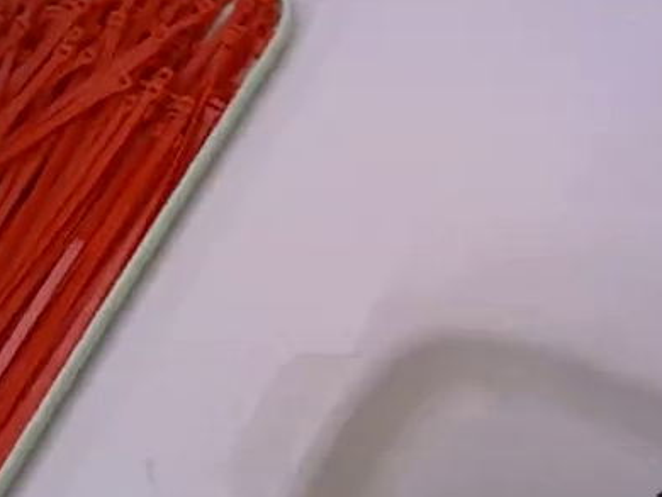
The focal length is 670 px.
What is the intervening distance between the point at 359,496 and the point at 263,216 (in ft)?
0.440

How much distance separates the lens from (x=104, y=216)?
31.7 cm

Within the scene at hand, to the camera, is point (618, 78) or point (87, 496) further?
point (618, 78)

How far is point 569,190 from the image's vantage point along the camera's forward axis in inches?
11.27

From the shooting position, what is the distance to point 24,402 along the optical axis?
28.9 centimetres

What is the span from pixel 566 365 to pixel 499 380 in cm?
2.6

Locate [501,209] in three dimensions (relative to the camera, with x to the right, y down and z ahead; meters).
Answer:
(0.073, -0.016, 0.289)

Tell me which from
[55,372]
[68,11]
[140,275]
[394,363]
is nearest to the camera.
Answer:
[394,363]

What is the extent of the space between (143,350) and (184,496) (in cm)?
6.8

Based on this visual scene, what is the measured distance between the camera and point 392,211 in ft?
0.984

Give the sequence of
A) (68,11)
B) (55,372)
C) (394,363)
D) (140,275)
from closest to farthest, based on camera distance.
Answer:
1. (394,363)
2. (55,372)
3. (140,275)
4. (68,11)

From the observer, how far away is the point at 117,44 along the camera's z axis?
350mm

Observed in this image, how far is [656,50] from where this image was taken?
0.306 metres

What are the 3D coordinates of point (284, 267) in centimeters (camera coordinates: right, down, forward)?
(-2.1, 0.9, 30.0)

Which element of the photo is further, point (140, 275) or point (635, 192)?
point (140, 275)

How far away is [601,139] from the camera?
29.3 centimetres

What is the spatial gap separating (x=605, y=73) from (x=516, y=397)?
0.513ft

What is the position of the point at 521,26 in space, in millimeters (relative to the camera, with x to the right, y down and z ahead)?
(92, -107, 328)

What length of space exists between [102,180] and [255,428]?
0.464 ft

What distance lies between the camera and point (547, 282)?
27.1 cm

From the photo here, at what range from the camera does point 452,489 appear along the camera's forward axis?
241 mm

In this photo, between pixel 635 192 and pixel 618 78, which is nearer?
pixel 635 192

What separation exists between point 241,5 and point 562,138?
0.583 feet
